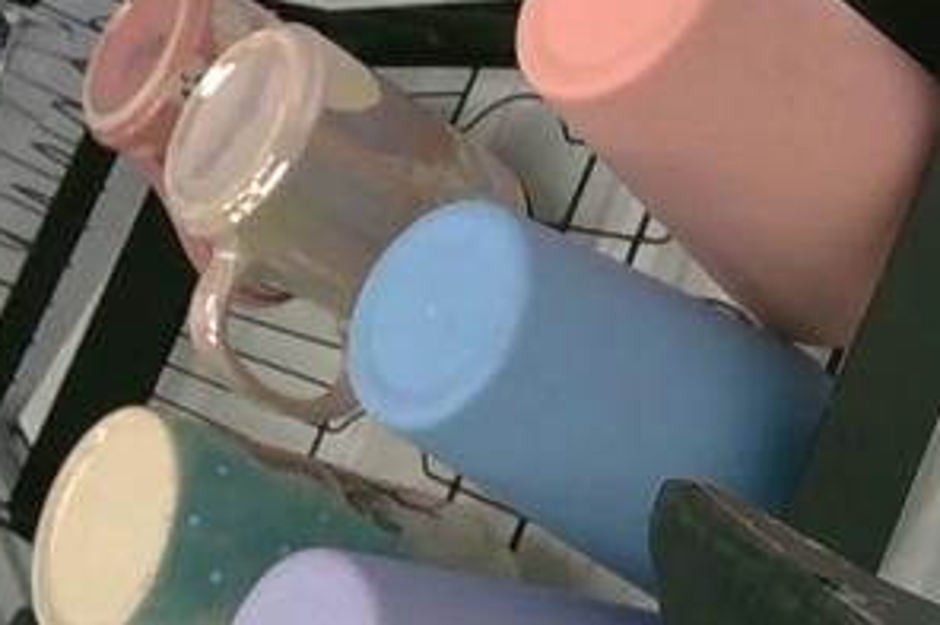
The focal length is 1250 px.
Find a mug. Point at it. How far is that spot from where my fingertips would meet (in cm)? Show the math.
Where the fingertips would meet: pixel (279, 503), depth ~ 14.9 cm
Mug: pixel (306, 163), depth ~ 41.8 cm
Forward = object depth - fingertip depth = 41.8 - 14.9 = 26.9 cm
Right of the fingertips ~ 0.2 cm
Down from the fingertips ~ -7.7 cm
Straight-line distance = sqrt(forward**2 + right**2 + down**2) = sqrt(26.9**2 + 0.2**2 + (-7.7)**2) = 28.0 cm
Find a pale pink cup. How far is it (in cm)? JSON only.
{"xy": [738, 99], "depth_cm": 29.1}
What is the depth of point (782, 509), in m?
0.304
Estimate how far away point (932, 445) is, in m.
0.358
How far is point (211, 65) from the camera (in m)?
0.508
